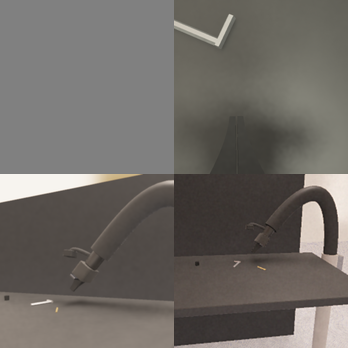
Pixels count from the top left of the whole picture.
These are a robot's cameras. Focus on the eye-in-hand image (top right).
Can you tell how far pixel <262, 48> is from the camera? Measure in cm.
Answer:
16.3 cm
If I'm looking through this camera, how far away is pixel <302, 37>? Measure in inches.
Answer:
6.4 in
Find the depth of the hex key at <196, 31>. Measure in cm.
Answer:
15.9 cm
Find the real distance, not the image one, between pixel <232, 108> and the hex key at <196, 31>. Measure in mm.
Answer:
81 mm
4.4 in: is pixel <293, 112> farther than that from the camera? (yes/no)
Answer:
yes
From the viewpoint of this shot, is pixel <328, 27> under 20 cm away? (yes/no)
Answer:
yes
